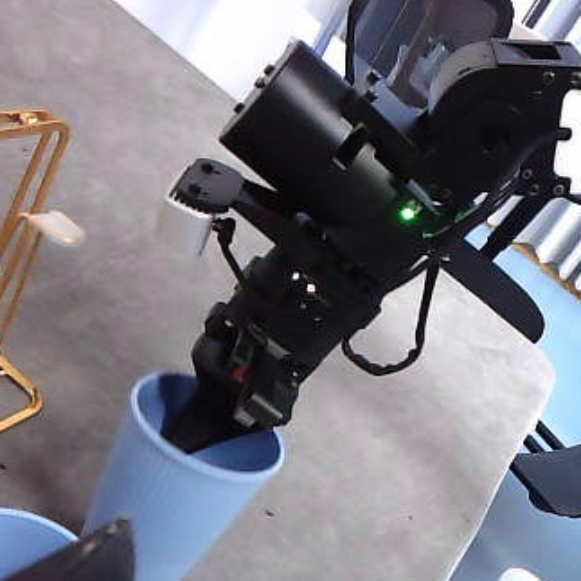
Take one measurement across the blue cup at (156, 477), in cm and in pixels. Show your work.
Actual span ≈ 6.9 cm
Opposite edges: (116, 442), (220, 533)
Span in the image = sqrt((220 - 116)^2 + (533 - 442)^2) = 138 px
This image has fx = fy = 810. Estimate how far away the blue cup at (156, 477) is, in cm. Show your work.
Depth = focal length * actual span / span in the image = 810 * 6.9 / 138 = 40.5 cm
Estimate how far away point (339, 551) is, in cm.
56.6
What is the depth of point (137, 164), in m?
0.792
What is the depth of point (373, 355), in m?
0.780
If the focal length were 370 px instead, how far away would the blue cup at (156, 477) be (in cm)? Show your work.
Depth = focal length * actual span / span in the image = 370 * 6.9 / 138 = 18.5 cm
